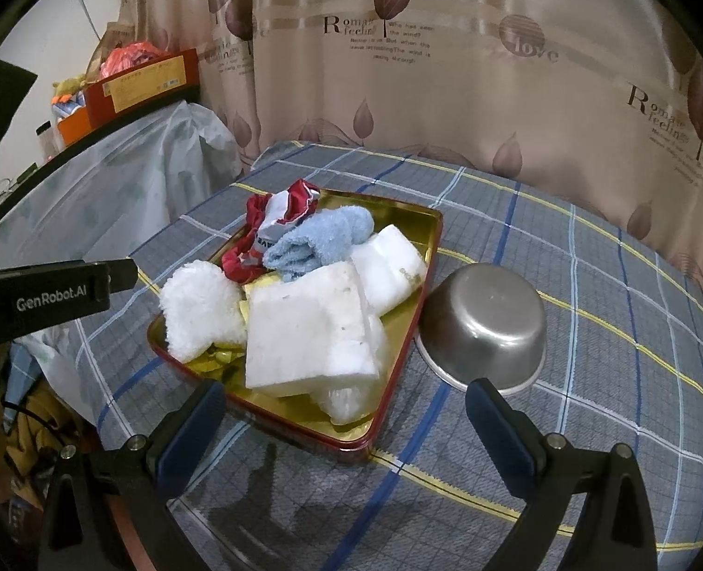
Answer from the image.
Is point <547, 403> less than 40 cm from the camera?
yes
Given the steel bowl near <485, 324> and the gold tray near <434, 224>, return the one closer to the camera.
the steel bowl
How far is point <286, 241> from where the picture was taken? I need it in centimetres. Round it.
around 19 cm
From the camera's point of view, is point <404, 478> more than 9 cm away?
yes
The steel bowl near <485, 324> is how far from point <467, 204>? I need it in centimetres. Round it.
around 24 cm
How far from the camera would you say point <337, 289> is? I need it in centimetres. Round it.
around 16 cm
